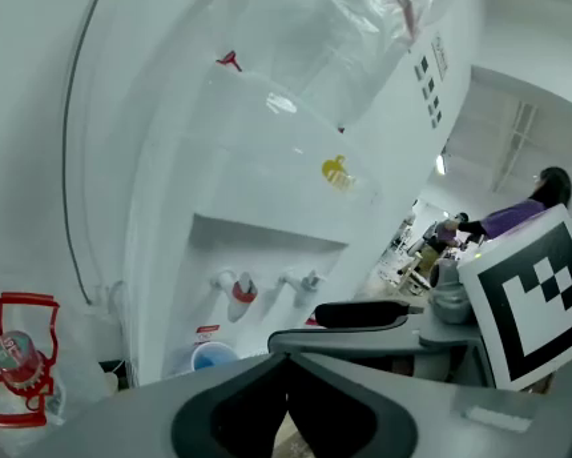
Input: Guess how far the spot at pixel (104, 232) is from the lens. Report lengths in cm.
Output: Approximately 30.5cm
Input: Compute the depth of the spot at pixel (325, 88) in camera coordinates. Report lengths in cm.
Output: Approximately 22.1cm
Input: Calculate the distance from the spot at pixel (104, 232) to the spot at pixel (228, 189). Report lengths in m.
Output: Approximately 0.346m
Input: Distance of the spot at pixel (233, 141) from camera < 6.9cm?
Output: No
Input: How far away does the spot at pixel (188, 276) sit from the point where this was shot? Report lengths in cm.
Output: Approximately 18.9cm
